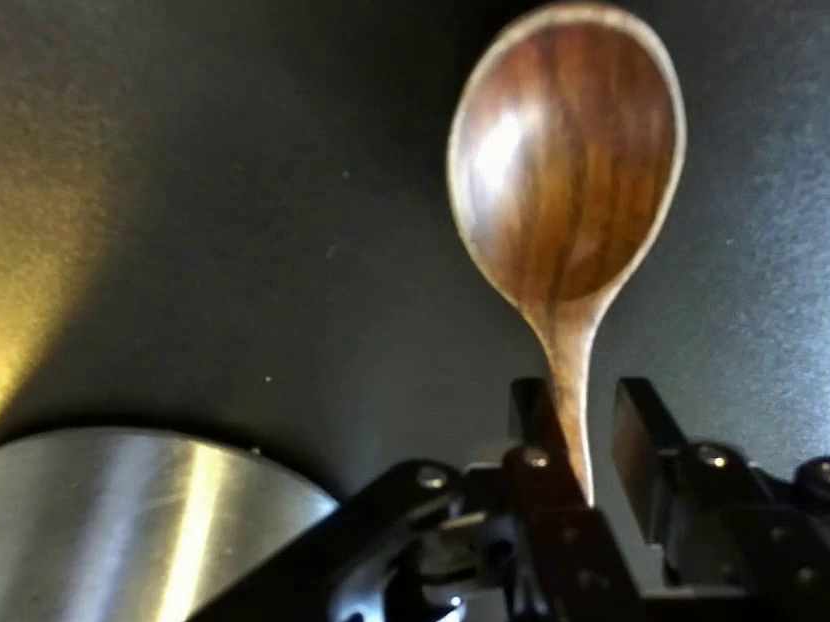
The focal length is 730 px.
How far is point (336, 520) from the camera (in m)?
0.11
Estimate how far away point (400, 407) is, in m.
0.20
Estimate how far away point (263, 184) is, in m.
0.15
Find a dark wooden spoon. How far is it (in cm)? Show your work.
Location: (569, 160)
Endpoints: (452, 212), (640, 264)
Size in pixels = √((640 − 452)² + (264 − 212)²) = 195 px
Actual size ≈ 3.7 cm
Distance = focal length × actual size / size in pixels = 730 × 3.7 / 195 = 13.9 cm
